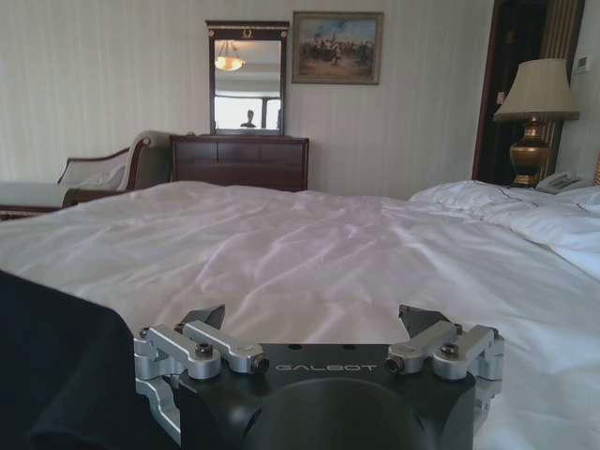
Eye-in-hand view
Point x=528, y=185 — depth (meters)? Round it.
Answer:
2.2 m
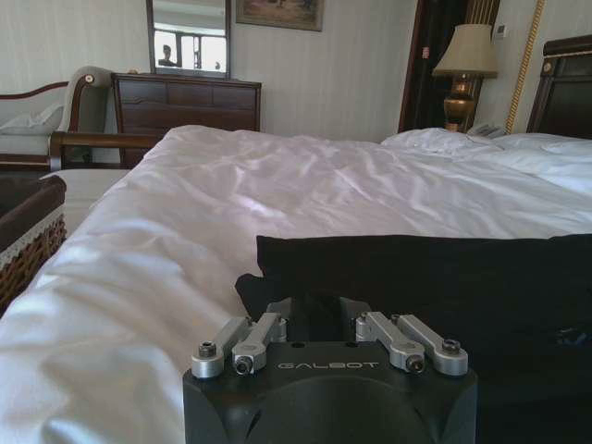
Point x=133, y=58 — depth (meters)? Round it.
Answer:
3.2 m
